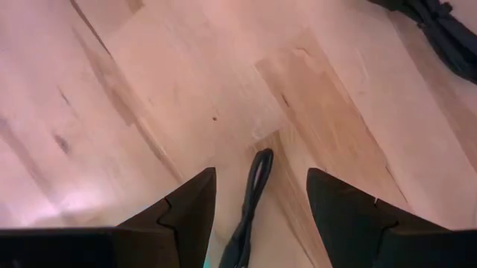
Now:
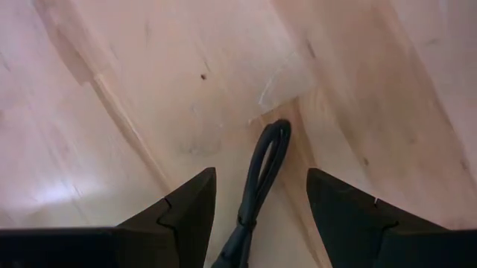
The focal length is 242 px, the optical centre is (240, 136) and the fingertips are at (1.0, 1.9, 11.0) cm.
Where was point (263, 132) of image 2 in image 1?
[256, 155]
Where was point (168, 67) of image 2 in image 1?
[190, 112]
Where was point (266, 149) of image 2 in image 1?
[258, 166]
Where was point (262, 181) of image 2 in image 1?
[257, 188]
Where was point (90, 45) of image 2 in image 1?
[135, 99]
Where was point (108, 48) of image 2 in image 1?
[147, 100]
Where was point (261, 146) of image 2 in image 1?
[255, 163]
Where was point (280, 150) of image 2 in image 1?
[267, 167]
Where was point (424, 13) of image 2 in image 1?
[355, 74]
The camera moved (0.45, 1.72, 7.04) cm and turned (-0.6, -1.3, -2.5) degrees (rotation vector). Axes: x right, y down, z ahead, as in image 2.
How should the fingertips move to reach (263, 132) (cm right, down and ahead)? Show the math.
Match in image 1: (256, 155)
Lens distortion: small
Without the rotation = (256, 155) rotated by (0.6, 1.3, 2.5) degrees = (261, 153)
Shift in y = 153 - 132 = 21 px
Pixels from centre = 153 - 136 = 17 px
Depth = (focal length * move down - pixels from centre * move ahead) / shift = (242 * 1.72 - 17 * 7.04) / 21 = (416.24 - 119.68) / 21 = 296.56 / 21 = 14.1 cm
Right of the camera = (x - centre x) * depth / focal length = (263 - 240) * 14.1 / 242 = 1.3 cm
Down from the camera = (y - centre y) * depth / focal length = (132 - 136) * 14.1 / 242 = -0.2 cm
Offset = (right, down, depth) - fingertips = (1.3, -0.2, 14.1) - (1.0, 1.9, 11.0) = (0.3, -2.1, 3.1) cm
Would the fingertips close on that exact spot? no
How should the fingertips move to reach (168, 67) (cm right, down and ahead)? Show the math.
Match in image 1: (190, 112)
Lens distortion: small
Without the rotation = (190, 112) rotated by (0.6, 1.3, 2.5) degrees = (197, 108)
Shift in y = 108 - 67 = 41 px
Pixels from centre = 108 - 136 = -28 px
Depth = (focal length * move down - pixels from centre * move ahead) / shift = (242 * 1.72 - (-28) * 7.04) / 41 = (416.24 - (-197.12)) / 41 = 613.36 / 41 = 15.0 cm
Right of the camera = (x - centre x) * depth / focal length = (168 - 240) * 15.0 / 242 = -4.5 cm
Down from the camera = (y - centre y) * depth / focal length = (67 - 136) * 15.0 / 242 = -4.3 cm
Offset = (right, down, depth) - fingertips = (-4.5, -4.3, 15.0) - (1.0, 1.9, 11.0) = (-5.5, -6.2, 4.0) cm
Would the fingertips close on that exact spot? no
